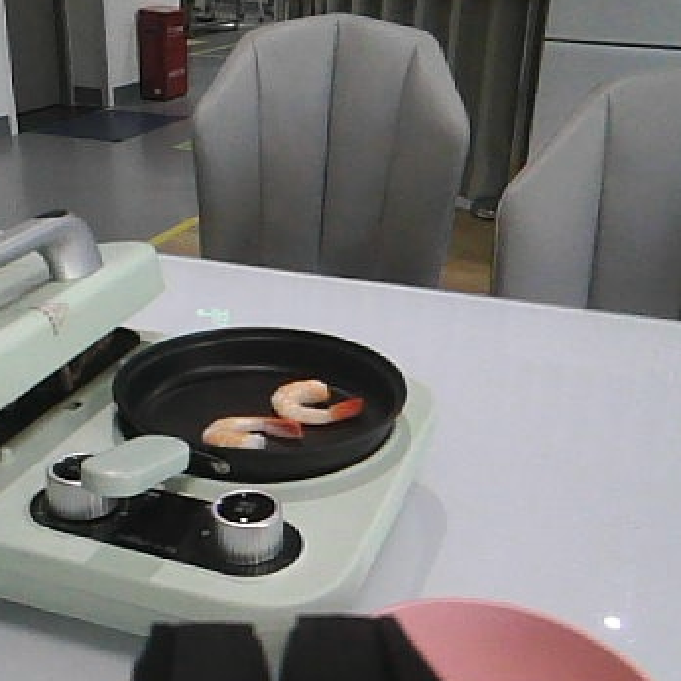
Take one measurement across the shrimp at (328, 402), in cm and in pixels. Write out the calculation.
Real size: about 5.2 cm
Endpoints: (272, 402), (363, 402)
Size in the image = 363 - 272 = 91 px
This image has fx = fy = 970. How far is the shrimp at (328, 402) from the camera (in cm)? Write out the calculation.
Distance from the camera = focal length * real size / size in the image = 970 * 5.2 / 91 = 55.4 cm
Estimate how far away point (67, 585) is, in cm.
42.9
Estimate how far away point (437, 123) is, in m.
1.644
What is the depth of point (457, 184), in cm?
165.9
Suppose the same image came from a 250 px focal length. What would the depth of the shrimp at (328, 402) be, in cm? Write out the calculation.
Distance from the camera = focal length * real size / size in the image = 250 * 5.2 / 91 = 14.3 cm
